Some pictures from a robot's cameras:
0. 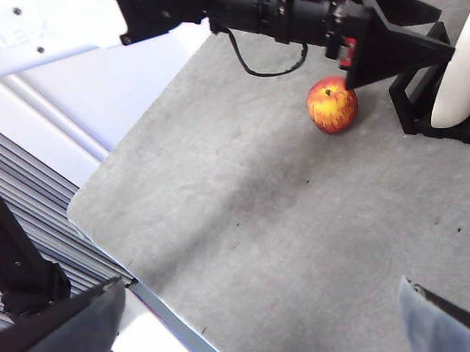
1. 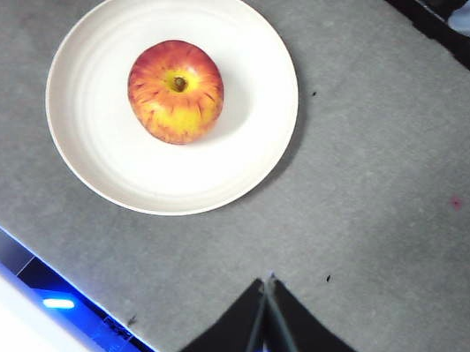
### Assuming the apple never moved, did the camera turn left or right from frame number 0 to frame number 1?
right

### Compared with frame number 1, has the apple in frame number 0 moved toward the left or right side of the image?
right

